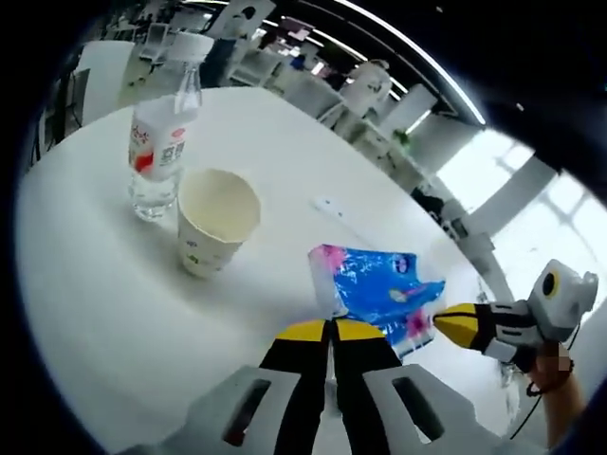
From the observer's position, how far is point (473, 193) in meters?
2.621

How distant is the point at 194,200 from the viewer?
0.454ft

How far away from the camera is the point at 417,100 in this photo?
4.180 m

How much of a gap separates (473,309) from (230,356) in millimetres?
234

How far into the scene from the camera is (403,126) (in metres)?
4.715

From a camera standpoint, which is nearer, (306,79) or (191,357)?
(191,357)

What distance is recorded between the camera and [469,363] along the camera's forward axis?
361mm

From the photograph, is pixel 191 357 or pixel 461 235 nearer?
pixel 191 357

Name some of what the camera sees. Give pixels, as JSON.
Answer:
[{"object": "white table", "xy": [115, 312]}]

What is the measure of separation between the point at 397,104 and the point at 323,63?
10.306 feet

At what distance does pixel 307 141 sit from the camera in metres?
0.540

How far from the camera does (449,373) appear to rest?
0.284 meters

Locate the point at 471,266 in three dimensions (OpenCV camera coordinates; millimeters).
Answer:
(1006, 228, 1098)

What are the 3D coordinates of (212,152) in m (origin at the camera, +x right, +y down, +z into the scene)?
(-0.182, -0.133, 0.272)

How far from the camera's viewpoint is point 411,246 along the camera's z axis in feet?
1.720

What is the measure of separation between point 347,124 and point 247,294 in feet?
8.221

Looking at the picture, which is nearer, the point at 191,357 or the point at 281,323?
the point at 191,357

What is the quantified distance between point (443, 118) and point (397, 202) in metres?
5.661
